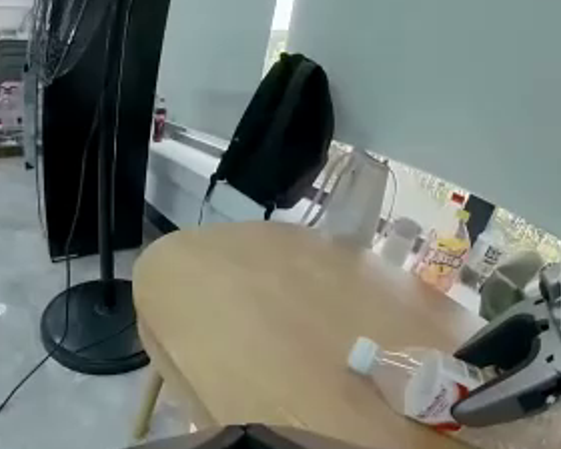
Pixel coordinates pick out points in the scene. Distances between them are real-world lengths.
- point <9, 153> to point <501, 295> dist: 134 inches
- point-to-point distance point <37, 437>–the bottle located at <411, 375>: 28 inches
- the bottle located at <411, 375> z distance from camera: 9 inches
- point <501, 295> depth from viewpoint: 21 inches
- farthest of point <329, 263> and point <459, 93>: point <459, 93>
